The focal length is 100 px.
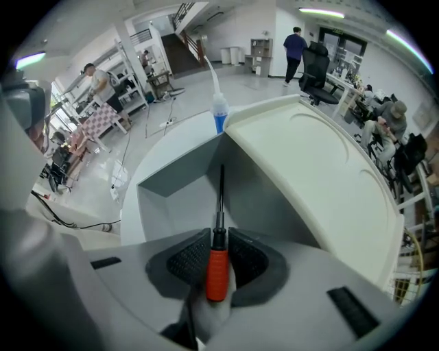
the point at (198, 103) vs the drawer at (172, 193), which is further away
the point at (198, 103)
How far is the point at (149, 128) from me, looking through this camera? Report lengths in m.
1.39 metres
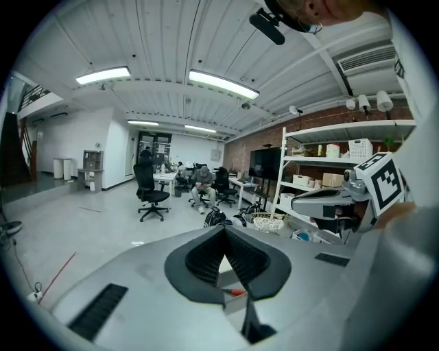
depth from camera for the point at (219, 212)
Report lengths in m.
1.56 metres
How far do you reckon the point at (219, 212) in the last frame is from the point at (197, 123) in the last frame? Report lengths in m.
3.38 metres
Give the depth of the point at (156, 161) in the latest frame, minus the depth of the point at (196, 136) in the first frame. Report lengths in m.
4.24 metres
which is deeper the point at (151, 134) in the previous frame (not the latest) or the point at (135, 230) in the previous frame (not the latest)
the point at (151, 134) in the previous frame (not the latest)
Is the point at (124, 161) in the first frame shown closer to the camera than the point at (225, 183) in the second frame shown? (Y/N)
Y
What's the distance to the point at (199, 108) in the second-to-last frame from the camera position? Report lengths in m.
1.46 metres
